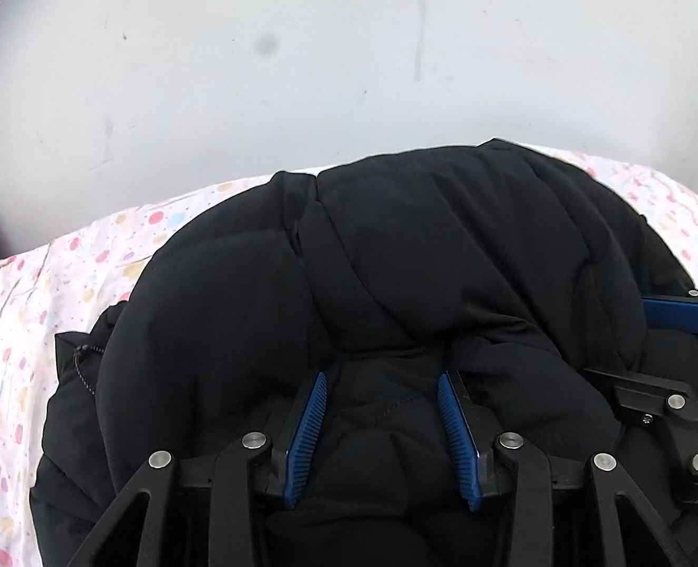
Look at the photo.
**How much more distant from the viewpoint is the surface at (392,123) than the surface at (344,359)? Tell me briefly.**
About 31.1 centimeters further away.

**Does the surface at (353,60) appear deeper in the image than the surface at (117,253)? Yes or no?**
yes

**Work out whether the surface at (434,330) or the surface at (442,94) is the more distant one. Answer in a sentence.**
It's the surface at (442,94).

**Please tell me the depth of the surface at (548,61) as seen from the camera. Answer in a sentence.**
I'd estimate 36.9 centimeters.

